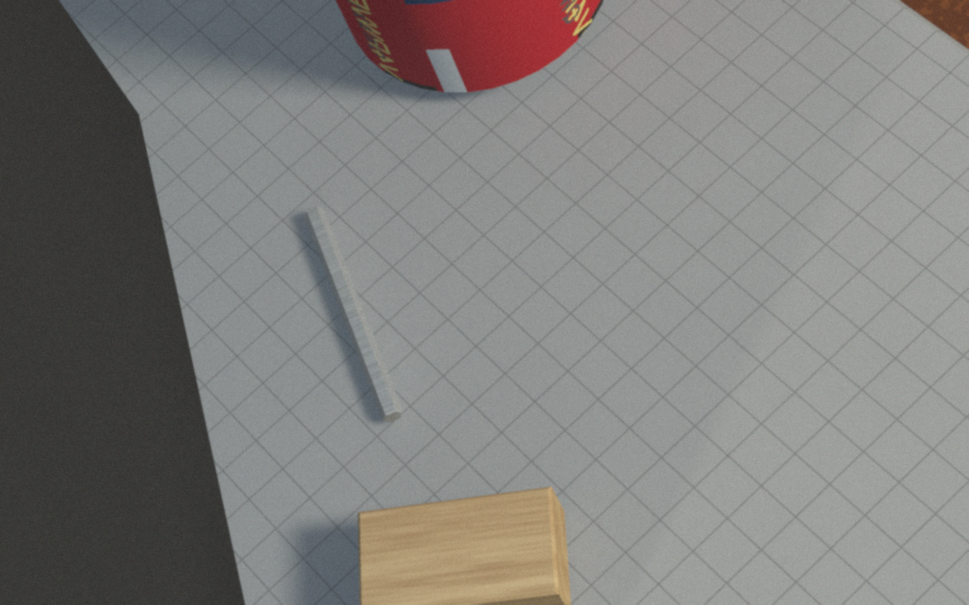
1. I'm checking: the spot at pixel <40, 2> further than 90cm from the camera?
No
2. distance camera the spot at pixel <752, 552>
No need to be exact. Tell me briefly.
It's 44cm away.
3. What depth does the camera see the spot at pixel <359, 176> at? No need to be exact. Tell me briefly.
The depth is 51cm.
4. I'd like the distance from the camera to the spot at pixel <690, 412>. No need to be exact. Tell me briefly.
Roughly 46cm.
